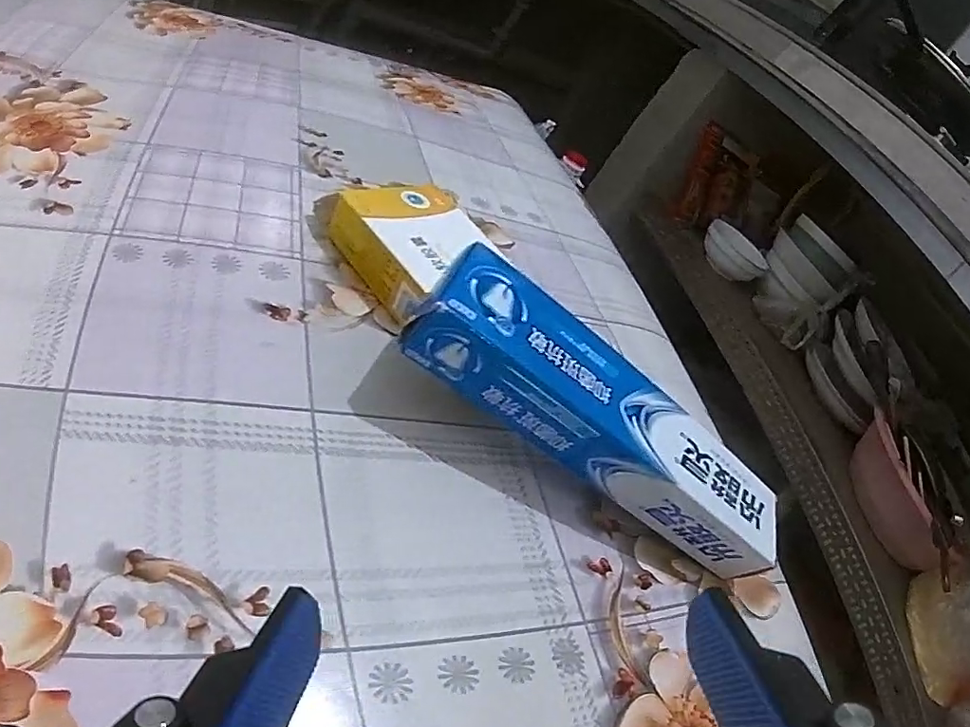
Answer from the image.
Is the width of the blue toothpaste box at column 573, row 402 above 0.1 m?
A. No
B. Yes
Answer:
A
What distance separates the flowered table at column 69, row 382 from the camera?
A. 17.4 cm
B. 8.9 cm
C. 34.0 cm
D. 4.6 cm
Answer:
A
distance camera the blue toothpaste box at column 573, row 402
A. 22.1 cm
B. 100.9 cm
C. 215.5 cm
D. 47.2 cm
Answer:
A
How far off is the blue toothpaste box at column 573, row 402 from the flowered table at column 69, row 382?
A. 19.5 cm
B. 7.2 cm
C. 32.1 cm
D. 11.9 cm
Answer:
A
